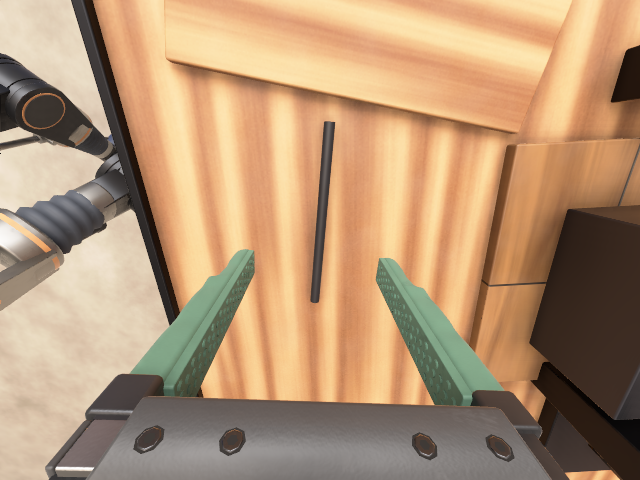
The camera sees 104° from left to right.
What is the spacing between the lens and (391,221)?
0.256 meters

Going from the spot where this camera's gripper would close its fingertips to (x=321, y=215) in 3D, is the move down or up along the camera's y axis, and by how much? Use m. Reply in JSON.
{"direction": "up", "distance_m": 0.040}

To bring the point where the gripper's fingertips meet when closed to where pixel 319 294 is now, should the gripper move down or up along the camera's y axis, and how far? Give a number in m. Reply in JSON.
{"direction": "down", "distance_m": 0.042}

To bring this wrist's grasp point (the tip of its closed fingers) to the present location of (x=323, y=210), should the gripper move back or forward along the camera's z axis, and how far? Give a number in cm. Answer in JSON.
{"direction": "forward", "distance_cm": 7.3}

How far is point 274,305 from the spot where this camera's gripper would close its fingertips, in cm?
14.1

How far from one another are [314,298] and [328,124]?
0.564 feet

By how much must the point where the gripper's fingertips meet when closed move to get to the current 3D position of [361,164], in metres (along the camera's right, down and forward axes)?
(0.041, -0.087, 0.069)

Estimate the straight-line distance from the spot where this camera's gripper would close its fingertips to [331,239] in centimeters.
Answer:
9.6

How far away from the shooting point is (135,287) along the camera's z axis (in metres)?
1.192

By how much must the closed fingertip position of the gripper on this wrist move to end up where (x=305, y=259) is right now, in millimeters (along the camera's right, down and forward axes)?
(-13, 4, 101)

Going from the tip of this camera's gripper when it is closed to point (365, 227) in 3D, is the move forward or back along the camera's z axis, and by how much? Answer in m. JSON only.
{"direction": "forward", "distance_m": 0.090}

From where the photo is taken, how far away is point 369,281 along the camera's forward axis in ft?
0.914

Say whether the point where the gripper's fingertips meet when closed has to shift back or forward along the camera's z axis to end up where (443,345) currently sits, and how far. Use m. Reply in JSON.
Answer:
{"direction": "back", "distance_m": 0.077}

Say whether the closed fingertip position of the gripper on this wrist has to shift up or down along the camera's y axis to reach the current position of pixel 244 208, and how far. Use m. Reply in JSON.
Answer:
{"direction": "up", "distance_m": 0.048}

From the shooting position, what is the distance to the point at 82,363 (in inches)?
52.62

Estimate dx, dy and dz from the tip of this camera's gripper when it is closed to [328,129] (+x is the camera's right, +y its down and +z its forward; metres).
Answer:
(0.010, -0.111, 0.049)

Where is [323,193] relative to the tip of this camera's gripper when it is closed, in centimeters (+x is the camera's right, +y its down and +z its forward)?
(0.6, -6.0, 6.8)

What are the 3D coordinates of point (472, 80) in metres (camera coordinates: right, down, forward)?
(0.124, -0.130, 0.207)
